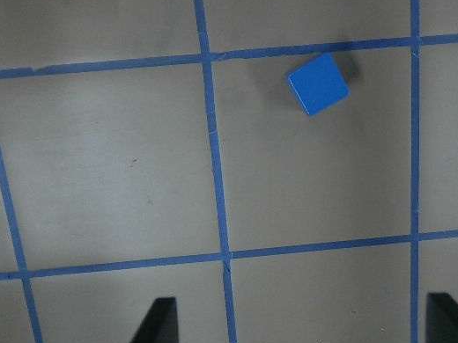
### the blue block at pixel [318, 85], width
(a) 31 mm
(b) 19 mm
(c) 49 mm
(c) 49 mm

